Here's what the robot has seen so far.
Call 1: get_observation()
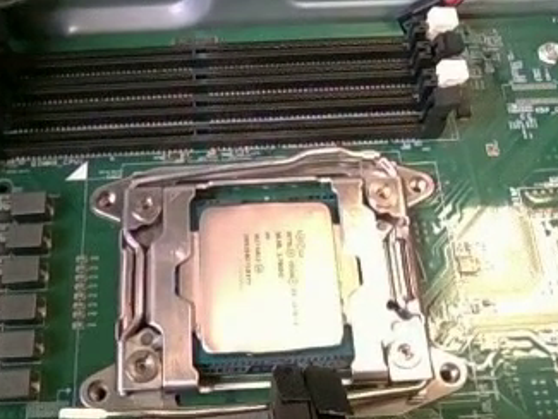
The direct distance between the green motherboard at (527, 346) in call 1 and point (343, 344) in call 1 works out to 5 centimetres.
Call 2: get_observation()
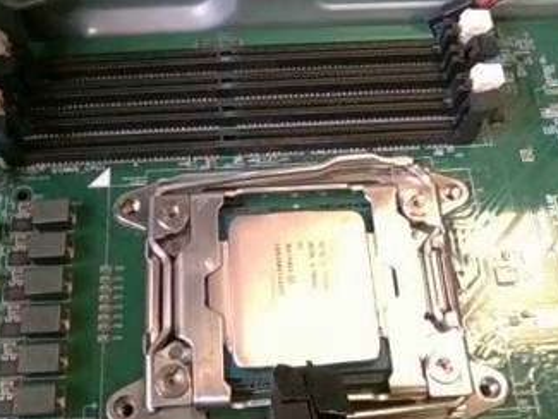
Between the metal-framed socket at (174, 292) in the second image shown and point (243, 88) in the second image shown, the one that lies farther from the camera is point (243, 88) in the second image shown.
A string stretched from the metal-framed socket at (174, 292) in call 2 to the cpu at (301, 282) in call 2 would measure 3 centimetres.
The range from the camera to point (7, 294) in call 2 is 19 centimetres.
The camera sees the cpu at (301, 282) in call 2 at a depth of 18 centimetres.
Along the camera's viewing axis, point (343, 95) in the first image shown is 22 centimetres out.
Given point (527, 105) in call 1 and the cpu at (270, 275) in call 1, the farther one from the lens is point (527, 105) in call 1.
